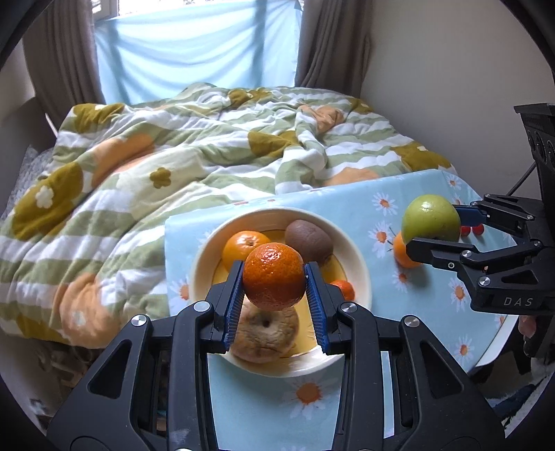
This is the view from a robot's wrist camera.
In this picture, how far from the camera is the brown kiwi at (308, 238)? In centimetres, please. 24.2
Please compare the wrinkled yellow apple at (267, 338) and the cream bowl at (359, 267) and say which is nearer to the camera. wrinkled yellow apple
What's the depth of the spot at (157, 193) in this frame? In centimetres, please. 54.2
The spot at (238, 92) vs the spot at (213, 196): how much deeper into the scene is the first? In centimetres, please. 45.9
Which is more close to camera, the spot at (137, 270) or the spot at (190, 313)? spot at (190, 313)
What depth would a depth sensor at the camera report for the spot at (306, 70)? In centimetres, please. 119.7
